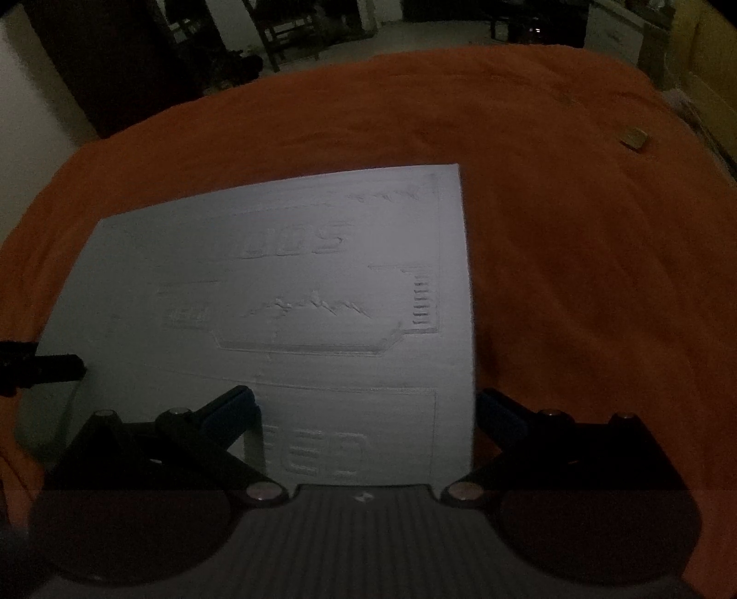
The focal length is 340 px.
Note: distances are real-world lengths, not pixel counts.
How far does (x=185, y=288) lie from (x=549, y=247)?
0.962 feet

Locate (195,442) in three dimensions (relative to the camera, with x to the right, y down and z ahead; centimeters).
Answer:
(-4.1, 3.0, 6.9)

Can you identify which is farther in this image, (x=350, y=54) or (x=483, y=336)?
(x=350, y=54)

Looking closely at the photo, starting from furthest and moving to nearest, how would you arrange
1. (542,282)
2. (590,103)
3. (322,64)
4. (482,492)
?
(322,64)
(590,103)
(542,282)
(482,492)

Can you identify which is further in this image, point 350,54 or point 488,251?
point 350,54

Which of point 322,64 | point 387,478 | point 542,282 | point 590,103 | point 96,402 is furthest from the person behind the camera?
point 322,64

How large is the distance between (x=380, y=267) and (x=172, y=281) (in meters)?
0.118

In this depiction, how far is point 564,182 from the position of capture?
0.322 metres

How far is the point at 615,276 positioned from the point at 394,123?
13.83 inches

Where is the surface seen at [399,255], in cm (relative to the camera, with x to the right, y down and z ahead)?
(1.2, -2.6, 14.6)

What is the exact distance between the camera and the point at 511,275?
277 mm

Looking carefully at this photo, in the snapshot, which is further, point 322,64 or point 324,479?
point 322,64

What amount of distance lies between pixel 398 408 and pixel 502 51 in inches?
30.35

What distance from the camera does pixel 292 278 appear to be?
151mm

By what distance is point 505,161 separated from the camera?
0.353 m

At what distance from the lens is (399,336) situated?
130 mm

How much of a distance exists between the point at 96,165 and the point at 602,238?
117.2 centimetres

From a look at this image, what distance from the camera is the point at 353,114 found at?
47.0 cm

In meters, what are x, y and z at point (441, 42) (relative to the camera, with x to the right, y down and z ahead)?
(0.469, -1.810, 1.725)

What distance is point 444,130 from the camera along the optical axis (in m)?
0.404

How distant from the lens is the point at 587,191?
0.310 m

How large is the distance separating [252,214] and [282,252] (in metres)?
0.040

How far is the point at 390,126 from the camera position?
432 mm
